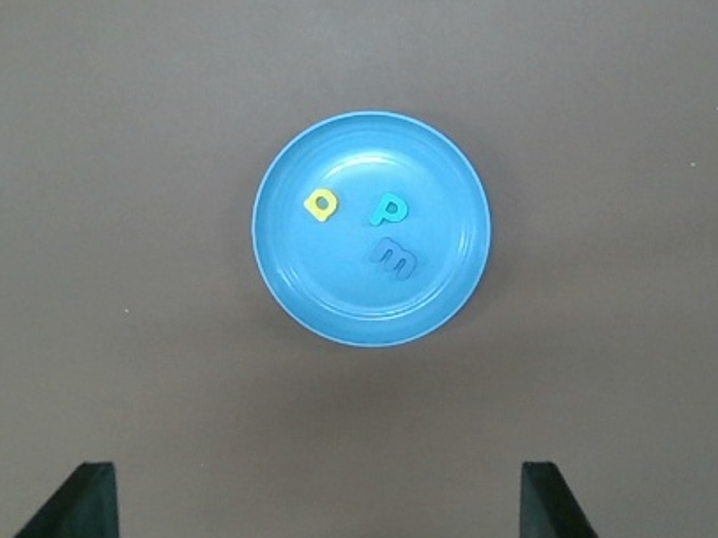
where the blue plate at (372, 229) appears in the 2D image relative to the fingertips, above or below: above
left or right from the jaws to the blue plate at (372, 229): right
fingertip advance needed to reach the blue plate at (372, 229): 42.5cm
